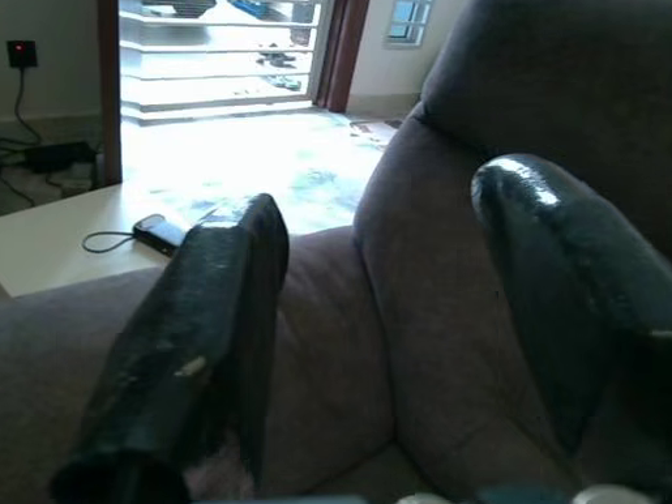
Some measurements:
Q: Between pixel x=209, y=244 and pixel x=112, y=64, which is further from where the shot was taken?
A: pixel x=112, y=64
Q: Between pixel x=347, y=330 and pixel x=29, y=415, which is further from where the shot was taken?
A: pixel x=347, y=330
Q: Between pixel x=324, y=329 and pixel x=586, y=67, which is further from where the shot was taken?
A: pixel x=324, y=329
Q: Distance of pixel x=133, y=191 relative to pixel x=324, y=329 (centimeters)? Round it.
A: 78 centimeters
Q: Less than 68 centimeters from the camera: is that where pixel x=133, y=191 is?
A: no
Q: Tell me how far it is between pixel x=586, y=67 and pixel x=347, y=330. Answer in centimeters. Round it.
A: 36 centimeters
